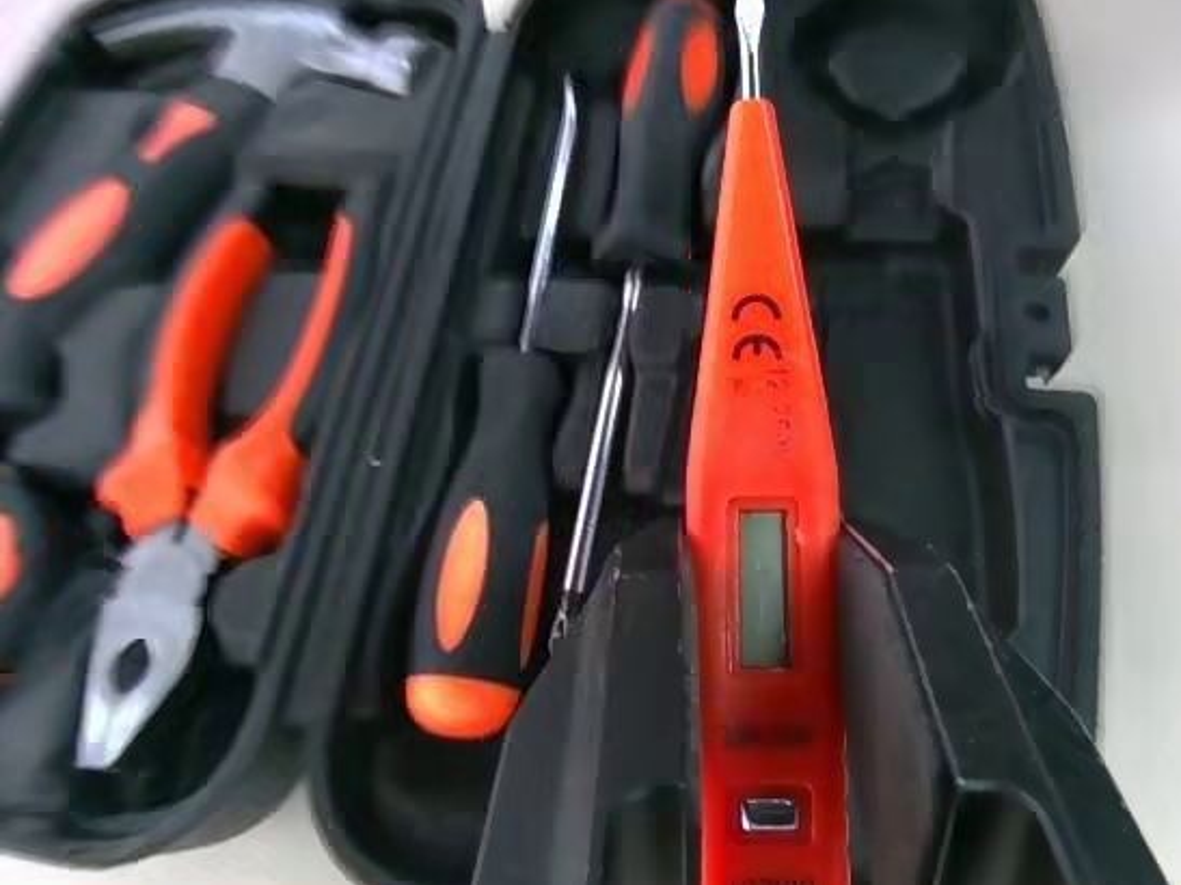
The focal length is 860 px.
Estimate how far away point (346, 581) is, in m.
0.17
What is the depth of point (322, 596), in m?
0.17
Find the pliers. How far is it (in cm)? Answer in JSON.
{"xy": [195, 510], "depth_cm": 17.9}
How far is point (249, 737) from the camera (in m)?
0.16
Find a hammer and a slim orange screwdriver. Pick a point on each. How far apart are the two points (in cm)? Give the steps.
Hammer: at (117, 232), depth ≈ 21.6 cm
Slim orange screwdriver: at (761, 473), depth ≈ 9.1 cm
Offset in the image plane ≈ 16.8 cm
Depth offset = 21.6 - 9.1 = 12.5 cm
Straight-line distance = √(offset in the image plane² + depth offset²) = √(16.8² + 12.5²) = 20.9 cm
